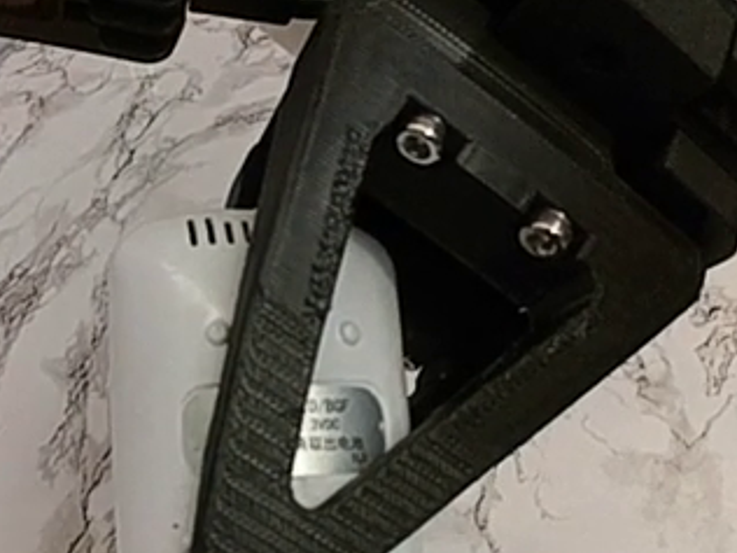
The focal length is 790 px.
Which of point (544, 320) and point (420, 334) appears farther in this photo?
point (420, 334)

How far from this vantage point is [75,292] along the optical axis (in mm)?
400

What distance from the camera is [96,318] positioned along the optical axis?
0.386 metres

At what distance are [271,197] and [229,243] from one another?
0.014m

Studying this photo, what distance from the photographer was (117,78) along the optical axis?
1.835 feet

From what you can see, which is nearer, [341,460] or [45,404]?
[341,460]

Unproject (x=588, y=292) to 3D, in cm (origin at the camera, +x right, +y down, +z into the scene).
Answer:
(3.0, 0.2, 10.5)

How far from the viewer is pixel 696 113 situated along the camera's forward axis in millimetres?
109

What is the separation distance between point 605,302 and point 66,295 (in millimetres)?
353

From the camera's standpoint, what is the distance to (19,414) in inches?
13.61

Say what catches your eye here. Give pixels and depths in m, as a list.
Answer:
- remote control (157, 444): 0.100 m

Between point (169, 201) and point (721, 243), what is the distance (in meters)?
0.381

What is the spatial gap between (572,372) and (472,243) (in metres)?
0.024

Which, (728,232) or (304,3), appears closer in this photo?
(728,232)

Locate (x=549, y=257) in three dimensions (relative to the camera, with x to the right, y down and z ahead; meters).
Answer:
(0.024, -0.003, 0.105)

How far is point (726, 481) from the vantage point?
298 mm

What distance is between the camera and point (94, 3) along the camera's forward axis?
12.0 centimetres

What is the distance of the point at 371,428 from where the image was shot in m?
0.104
